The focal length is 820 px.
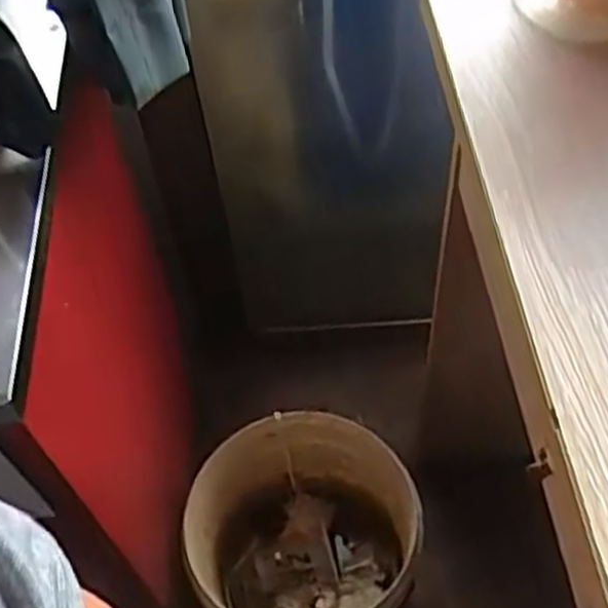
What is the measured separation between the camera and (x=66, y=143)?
0.691 metres

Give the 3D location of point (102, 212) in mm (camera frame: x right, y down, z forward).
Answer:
(-194, -88, 804)

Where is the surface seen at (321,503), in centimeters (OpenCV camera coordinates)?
(2.6, 27.7, 112.2)

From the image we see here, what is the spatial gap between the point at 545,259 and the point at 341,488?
711 mm

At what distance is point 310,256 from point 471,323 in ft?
1.224

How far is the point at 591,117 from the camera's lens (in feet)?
1.795

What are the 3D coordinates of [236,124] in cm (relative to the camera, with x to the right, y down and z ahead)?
(-12.2, -32.8, 152.2)

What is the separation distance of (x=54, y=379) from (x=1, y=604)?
0.581 meters

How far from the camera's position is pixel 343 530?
112.5cm

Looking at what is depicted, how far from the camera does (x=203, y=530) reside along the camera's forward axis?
0.958 metres

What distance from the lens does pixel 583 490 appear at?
368 millimetres

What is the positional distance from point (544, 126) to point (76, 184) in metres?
0.418

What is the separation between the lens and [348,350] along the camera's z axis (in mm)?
1250

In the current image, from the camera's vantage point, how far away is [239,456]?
102.0cm

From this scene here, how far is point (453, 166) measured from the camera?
684 mm

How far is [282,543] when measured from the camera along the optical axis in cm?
107.9
